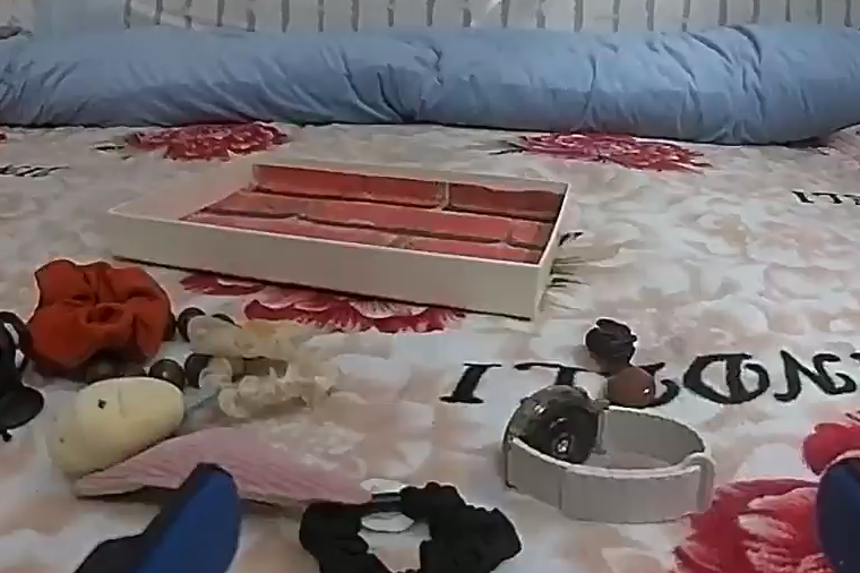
[request] The watch stays put while the shallow white box at pixel <148, 228> is moved to it. Is that move closer to the camera or farther from the camera?
[reply] closer
[request] Which is it for the shallow white box at pixel <148, 228> to reach the black scrunchie: farther from the camera, or closer to it?
[reply] closer
[request] Please say which way the shallow white box at pixel <148, 228> must be moved horizontally for it to be centred in this photo.
[reply] right
[request] Is the watch under 0.1 m wide?
[reply] yes
[request] in this photo, which way does the black scrunchie have to slide to end up at the shallow white box at pixel <148, 228>: right or left?
[reply] left
[request] Across the image, toward the watch, which way does the black scrunchie need to go? Left or right?
[reply] right
